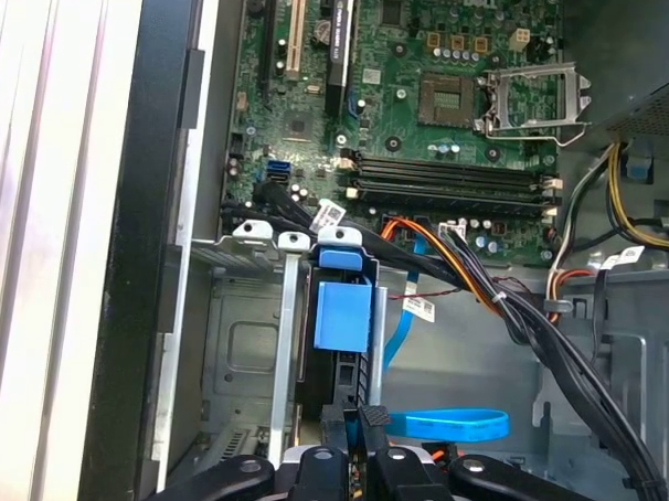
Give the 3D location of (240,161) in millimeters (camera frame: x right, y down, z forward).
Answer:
(-68, -64, 316)

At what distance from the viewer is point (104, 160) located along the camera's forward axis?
331mm

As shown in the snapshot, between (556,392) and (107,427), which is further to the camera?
(556,392)

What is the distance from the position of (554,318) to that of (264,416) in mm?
211

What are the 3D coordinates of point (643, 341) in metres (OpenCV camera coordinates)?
(0.164, 0.048, 0.233)

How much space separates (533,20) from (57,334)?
0.434 m

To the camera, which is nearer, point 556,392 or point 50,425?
point 556,392

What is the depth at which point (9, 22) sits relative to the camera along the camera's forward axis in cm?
34.1

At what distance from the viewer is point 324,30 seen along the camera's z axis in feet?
1.076

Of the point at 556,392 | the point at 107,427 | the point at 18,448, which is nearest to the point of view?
the point at 107,427

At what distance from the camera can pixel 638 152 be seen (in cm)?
33.9

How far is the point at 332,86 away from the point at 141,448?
21.4 centimetres

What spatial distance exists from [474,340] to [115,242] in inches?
10.50

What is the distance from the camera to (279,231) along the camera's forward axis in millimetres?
259

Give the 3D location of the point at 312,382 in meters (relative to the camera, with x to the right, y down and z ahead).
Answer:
(-0.008, 0.052, 0.170)

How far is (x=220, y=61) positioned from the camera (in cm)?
26.9

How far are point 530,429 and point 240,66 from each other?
346 millimetres

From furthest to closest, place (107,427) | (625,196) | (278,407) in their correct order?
(625,196), (278,407), (107,427)

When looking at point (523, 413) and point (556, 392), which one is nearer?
point (556, 392)

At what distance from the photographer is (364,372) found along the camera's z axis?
17.4cm

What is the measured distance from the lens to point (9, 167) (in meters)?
0.325

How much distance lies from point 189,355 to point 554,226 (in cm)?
27.0

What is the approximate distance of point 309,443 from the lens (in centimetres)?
16.7
